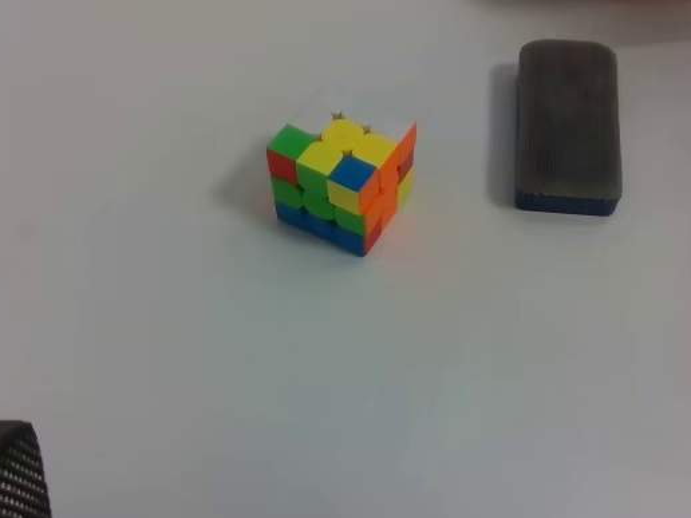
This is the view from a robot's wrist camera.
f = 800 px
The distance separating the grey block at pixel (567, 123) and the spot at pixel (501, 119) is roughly 30 millimetres.
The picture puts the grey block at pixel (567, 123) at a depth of 348 millimetres.
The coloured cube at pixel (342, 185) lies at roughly 296 millimetres from the camera.
